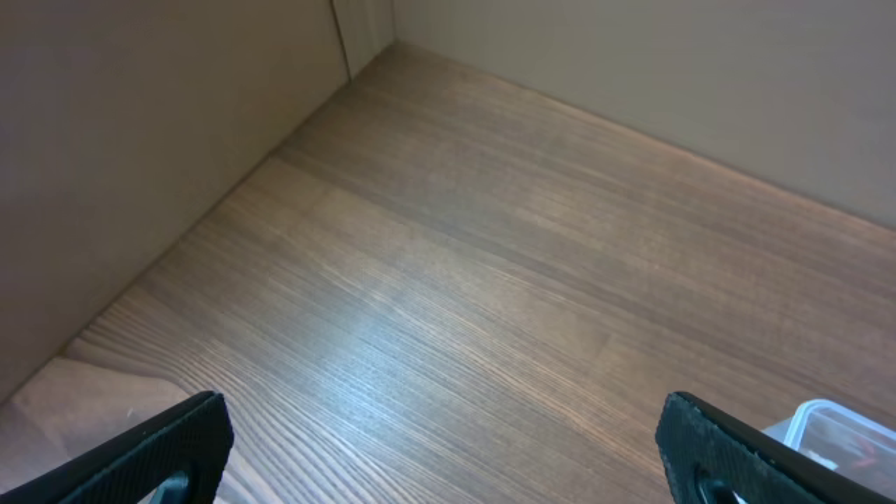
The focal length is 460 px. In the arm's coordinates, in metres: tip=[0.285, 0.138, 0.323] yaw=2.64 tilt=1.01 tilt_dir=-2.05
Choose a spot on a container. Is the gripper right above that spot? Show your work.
Container: pixel (842, 427)
Going straight down, the gripper lands at: (461, 500)
Offset right in the image ~ 0.279 m
Offset up in the image ~ 0.042 m
Image right, in the arm's axes = (cos(yaw), sin(yaw)) = (cos(2.64), sin(2.64)) = (-0.877, 0.481)
Image up, in the arm's axes = (-sin(yaw), cos(yaw)) = (-0.481, -0.877)
Move = offset right * image right + offset up * image up = 0.279 * (-0.877, 0.481) + 0.042 * (-0.481, -0.877) = (-0.265, 0.097) m
Goal = tip + move = (0.285, 0.138) + (-0.265, 0.097) = (0.020, 0.235) m
Distance to move = sqrt((-0.265)**2 + 0.097**2) = 0.282 m
Lined up (within 0.02 m)? 0.282 >= 0.02, so no
